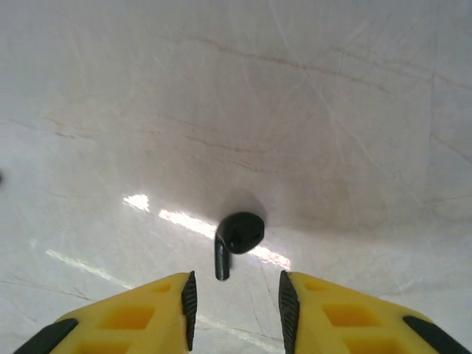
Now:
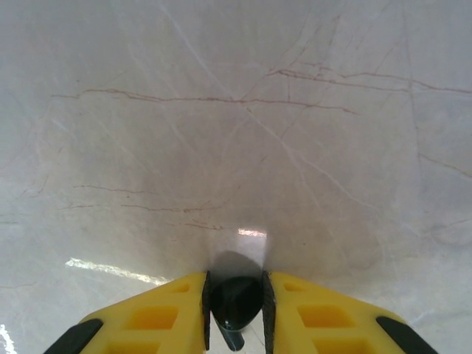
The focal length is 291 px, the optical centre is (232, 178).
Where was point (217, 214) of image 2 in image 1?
[261, 158]
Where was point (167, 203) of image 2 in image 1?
[223, 141]
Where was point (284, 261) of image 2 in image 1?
[306, 210]
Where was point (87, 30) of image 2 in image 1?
out of view
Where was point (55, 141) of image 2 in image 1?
[149, 73]
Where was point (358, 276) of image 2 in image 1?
[364, 235]
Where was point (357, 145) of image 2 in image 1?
[384, 118]
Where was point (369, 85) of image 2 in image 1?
[402, 71]
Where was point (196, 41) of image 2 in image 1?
[281, 15]
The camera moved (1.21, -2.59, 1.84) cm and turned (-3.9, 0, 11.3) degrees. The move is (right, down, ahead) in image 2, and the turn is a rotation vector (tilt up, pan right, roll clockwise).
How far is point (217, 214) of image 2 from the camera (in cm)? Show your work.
Match in image 1: (261, 158)
Lens distortion: small
Without the rotation = (261, 158) rotated by (3.9, 0, -11.3) degrees = (255, 133)
Parallax in y = 133 - 214 = -81 px
Pixels from centre = 133 - 178 = -45 px
Depth = (focal length * move down - pixels from centre * move ahead) / parallax = (291 * (-2.59) - (-45) * 1.84) / (-81) = (-753.69 - (-82.8)) / (-81) = -670.89 / (-81) = 8.3 cm
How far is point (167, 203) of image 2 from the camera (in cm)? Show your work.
Match in image 1: (223, 141)
Lens distortion: small
Without the rotation = (223, 141) rotated by (3.9, 0, -11.3) degrees = (214, 123)
Parallax in y = 123 - 203 = -80 px
Pixels from centre = 123 - 178 = -55 px
Depth = (focal length * move down - pixels from centre * move ahead) / parallax = (291 * (-2.59) - (-55) * 1.84) / (-80) = (-753.69 - (-101.2)) / (-80) = -652.49 / (-80) = 8.2 cm
